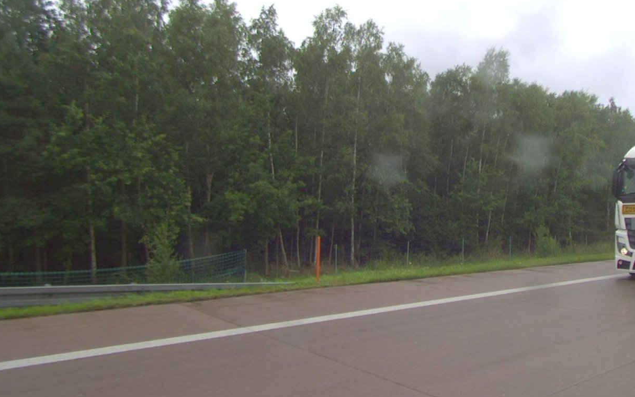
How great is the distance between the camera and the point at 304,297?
967 centimetres

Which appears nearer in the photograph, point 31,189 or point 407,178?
point 31,189

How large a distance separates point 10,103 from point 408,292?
18.1 meters

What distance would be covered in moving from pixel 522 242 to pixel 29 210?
32935mm

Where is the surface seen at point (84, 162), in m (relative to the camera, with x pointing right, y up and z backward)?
(-8.81, 1.31, -21.15)

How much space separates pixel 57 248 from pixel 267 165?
1011 centimetres

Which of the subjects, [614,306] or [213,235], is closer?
[614,306]

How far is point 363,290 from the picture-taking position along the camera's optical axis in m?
10.7

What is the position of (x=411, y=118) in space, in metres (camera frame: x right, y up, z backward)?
(6.59, 5.37, -35.82)

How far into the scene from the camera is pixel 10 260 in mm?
25158

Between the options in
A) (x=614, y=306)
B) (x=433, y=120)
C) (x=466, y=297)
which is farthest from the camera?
(x=433, y=120)

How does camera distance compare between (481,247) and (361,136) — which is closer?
(361,136)

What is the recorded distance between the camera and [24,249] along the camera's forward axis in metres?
24.9

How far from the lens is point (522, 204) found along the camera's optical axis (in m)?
44.2

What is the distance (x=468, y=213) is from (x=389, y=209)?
27.4 feet

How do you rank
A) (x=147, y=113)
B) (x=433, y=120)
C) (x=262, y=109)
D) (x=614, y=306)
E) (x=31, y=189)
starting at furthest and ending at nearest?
(x=433, y=120)
(x=262, y=109)
(x=147, y=113)
(x=31, y=189)
(x=614, y=306)

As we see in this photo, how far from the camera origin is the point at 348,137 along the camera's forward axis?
3236 centimetres

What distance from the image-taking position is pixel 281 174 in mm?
28709

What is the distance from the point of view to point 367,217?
34.8m

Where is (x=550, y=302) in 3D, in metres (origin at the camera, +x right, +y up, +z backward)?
(4.15, -1.78, -8.80)

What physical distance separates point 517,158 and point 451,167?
9.68m

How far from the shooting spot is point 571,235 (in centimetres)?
4841

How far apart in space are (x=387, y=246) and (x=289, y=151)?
946 cm
